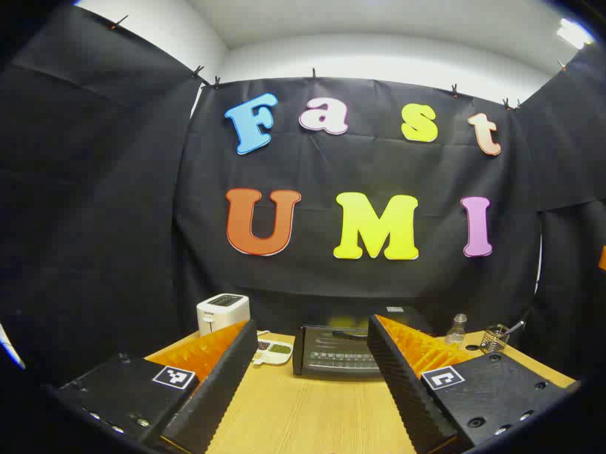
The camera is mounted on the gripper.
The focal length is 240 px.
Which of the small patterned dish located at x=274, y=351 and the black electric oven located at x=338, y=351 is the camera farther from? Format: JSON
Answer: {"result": "small patterned dish"}
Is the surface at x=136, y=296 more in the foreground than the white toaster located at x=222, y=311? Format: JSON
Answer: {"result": false}
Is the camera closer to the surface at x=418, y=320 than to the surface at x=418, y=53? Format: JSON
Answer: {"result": true}
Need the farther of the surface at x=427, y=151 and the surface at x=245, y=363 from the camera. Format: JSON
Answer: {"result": "surface at x=427, y=151"}
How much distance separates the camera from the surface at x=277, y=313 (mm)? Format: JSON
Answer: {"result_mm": 875}
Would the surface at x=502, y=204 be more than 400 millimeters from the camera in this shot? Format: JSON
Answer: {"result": true}
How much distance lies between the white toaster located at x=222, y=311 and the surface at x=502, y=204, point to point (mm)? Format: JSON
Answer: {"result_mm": 1180}
